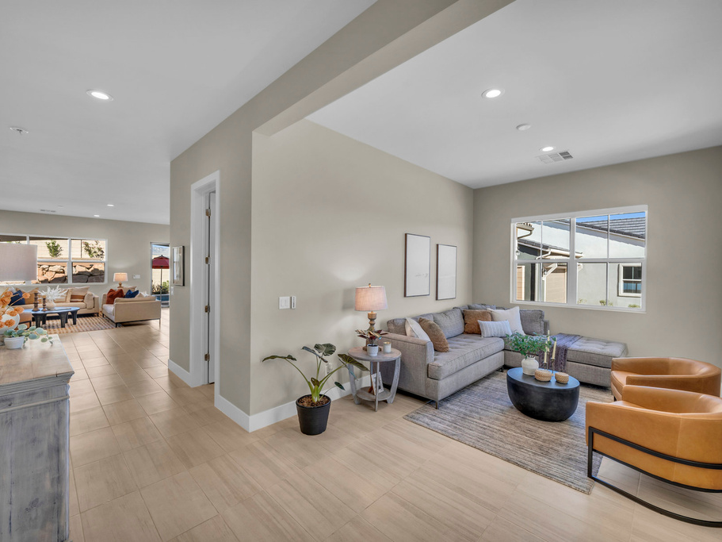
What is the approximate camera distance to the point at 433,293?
5.07 metres

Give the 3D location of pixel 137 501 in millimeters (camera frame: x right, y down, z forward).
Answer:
(-1368, 1414, 2086)

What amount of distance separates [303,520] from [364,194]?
310 cm

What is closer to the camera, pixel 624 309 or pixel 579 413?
pixel 579 413

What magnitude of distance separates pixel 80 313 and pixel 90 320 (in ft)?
3.10

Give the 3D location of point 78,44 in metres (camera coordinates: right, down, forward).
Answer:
(-1.78, -1.42, 2.14)

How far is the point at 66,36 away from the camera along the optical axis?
6.78 ft

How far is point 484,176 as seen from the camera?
17.1 feet

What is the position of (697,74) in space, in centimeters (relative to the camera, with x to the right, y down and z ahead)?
(249, -145, 246)

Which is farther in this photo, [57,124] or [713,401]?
[57,124]

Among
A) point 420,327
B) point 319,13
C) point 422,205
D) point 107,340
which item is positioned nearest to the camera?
point 319,13

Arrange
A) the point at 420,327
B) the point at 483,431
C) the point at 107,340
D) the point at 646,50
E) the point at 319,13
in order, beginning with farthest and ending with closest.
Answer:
the point at 107,340, the point at 420,327, the point at 483,431, the point at 646,50, the point at 319,13

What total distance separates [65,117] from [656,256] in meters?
6.72

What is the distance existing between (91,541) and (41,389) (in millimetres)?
862

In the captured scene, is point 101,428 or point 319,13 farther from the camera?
point 101,428

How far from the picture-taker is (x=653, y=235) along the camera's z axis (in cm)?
425

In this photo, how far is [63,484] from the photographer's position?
65.9 inches

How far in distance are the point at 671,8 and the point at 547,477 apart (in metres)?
2.94

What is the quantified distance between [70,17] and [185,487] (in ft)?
9.46

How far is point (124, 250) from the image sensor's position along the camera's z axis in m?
10.2

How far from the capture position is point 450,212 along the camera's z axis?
5410 mm

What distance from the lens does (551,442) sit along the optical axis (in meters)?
2.74

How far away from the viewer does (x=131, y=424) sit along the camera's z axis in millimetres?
3090
